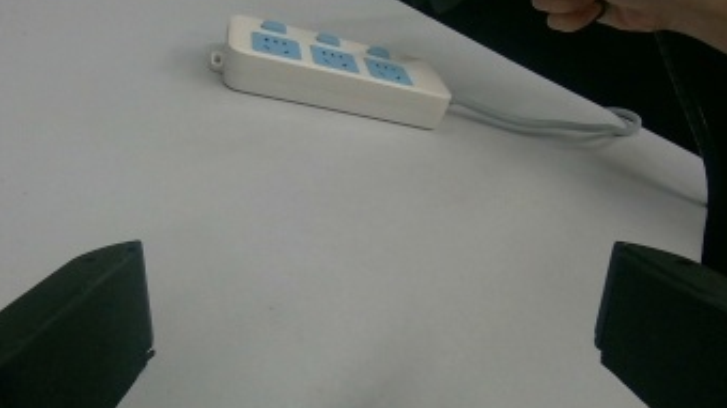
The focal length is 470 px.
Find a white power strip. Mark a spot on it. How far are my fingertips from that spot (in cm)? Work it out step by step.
Where the fingertips would meet: pixel (369, 257), depth ≈ 11.4 cm
White power strip: pixel (283, 60), depth ≈ 30.5 cm
Forward = object depth − fingertip depth = 30.5 − 11.4 = 19.1 cm
Right of the fingertips ≈ -4.0 cm
Down from the fingertips ≈ -11.7 cm
Distance = √(forward² + right² + down²) = √(19.1² + (-4.0)² + (-11.7)²) = 22.8 cm
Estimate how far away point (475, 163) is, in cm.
33.9
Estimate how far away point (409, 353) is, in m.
0.20
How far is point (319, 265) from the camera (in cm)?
21.9
